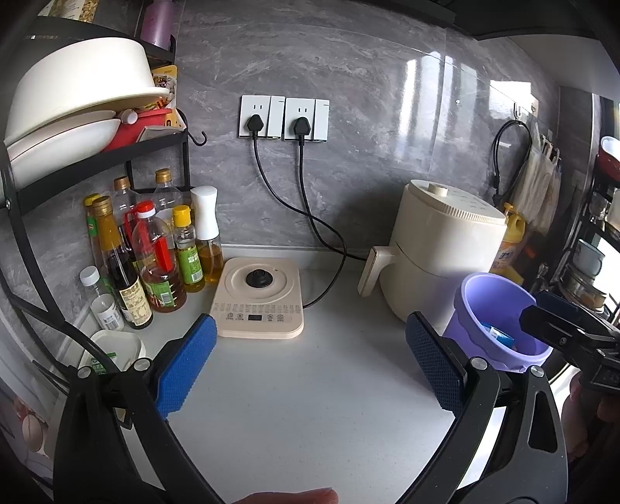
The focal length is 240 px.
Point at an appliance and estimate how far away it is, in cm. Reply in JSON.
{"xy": [257, 301], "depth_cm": 43.4}
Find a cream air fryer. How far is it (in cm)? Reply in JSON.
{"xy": [446, 233], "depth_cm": 33.3}
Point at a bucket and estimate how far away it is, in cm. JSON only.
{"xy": [487, 298], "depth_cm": 33.6}
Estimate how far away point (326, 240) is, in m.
0.569
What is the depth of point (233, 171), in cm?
46.6
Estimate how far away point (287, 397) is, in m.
0.301
